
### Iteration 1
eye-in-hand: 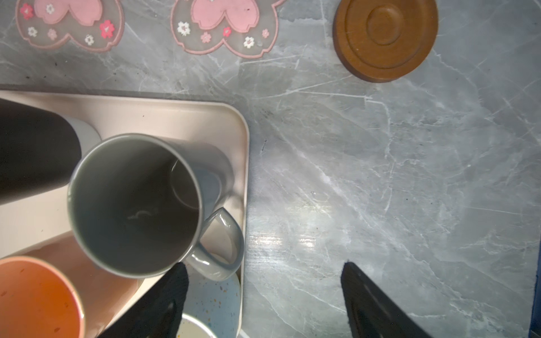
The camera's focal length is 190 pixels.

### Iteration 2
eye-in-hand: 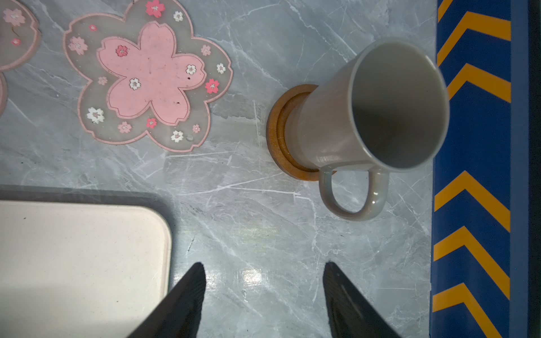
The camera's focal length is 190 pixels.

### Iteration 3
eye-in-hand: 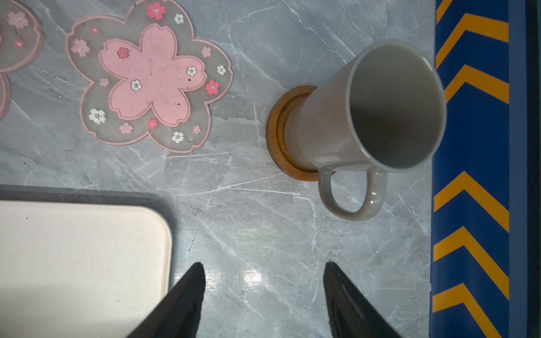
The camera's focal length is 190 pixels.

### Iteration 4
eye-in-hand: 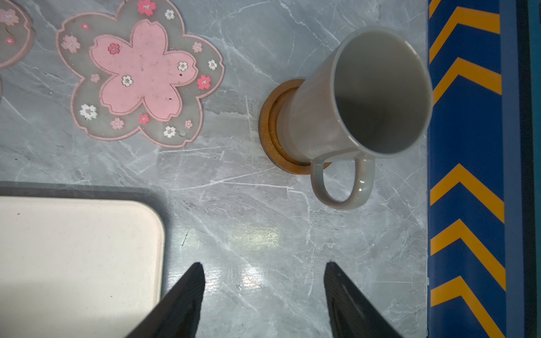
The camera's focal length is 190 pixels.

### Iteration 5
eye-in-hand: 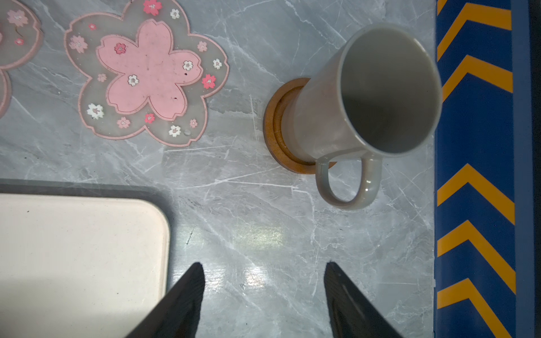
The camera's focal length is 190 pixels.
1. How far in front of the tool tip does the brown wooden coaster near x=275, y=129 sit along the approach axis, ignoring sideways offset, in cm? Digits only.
15.2
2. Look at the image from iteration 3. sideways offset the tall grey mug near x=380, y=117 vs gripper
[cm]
11.2 to the right
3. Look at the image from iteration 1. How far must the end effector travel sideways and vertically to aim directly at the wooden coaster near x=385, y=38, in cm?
13.7 to the right, 10.9 up
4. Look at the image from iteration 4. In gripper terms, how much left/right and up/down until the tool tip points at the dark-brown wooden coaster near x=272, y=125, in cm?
1.2 to the right, 2.5 up
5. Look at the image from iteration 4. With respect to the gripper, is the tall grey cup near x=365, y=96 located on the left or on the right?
right
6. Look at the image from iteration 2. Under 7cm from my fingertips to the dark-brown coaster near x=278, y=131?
no
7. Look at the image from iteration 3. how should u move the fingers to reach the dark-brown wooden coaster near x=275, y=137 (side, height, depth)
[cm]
1.5 to the right, 1.4 up, 14.6 forward
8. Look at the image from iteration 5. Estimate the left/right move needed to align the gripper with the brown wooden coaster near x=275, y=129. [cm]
1.5 to the right
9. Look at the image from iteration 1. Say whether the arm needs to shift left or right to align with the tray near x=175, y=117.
left
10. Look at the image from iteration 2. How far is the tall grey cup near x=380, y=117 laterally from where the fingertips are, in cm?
11.1 to the right
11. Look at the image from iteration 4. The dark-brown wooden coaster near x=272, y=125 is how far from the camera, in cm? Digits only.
22.1
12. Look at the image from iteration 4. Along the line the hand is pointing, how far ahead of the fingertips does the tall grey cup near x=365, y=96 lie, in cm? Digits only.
12.4
